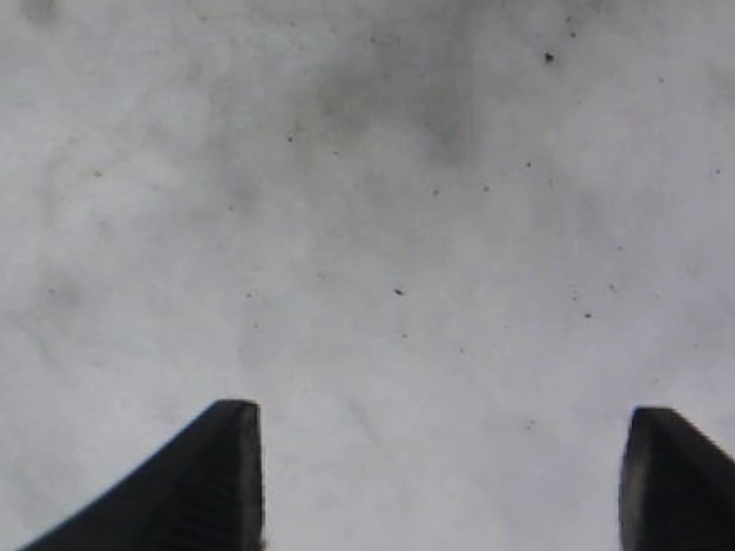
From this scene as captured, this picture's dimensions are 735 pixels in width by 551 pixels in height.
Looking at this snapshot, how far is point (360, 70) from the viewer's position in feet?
0.589

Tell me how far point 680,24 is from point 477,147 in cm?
5.1

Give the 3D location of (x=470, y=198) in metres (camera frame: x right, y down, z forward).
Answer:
(0.023, -0.017, 0.184)

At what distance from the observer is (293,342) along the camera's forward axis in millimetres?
192

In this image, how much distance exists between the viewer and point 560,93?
0.587 feet

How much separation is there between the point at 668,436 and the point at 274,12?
121mm

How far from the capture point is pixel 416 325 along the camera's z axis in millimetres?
191

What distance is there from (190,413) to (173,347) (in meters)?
0.016

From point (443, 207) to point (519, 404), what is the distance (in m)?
0.050

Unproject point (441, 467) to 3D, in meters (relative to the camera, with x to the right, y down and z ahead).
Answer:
(0.018, 0.045, 0.197)

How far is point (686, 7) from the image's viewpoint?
17.4 centimetres

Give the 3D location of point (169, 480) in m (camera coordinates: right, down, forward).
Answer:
(-0.021, 0.022, 0.093)

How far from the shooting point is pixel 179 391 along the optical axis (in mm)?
196

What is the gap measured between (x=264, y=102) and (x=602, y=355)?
9.5 cm

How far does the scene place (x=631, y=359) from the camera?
7.51 inches

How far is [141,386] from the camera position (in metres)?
0.196

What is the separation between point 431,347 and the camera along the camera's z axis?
192 millimetres
